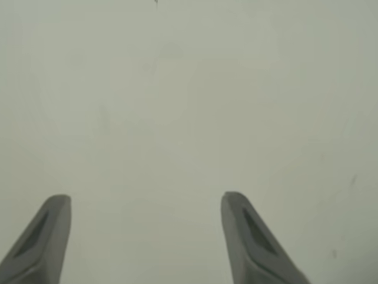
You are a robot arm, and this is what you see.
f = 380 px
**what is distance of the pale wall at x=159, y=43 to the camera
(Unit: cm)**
Approx. 39.9 centimeters.

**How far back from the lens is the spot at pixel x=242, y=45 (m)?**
Approx. 0.399 meters.

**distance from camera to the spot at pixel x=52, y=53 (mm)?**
Approx. 402 millimeters.

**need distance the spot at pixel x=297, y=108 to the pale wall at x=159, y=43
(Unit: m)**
Approx. 0.157 meters.

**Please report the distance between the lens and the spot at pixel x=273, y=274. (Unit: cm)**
Approx. 8.1 centimeters.

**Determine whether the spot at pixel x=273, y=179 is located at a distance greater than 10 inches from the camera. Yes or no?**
Yes.

